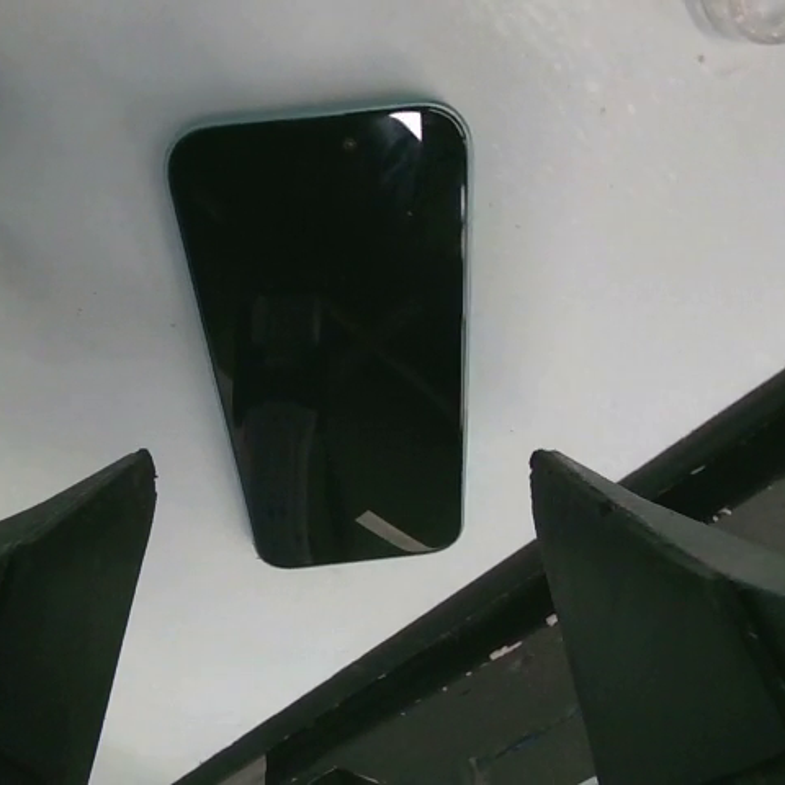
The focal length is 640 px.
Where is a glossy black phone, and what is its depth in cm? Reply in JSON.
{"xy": [321, 224], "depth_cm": 15.6}
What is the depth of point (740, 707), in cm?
7.1
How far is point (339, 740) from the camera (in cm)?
29.5
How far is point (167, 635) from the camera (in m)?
0.246
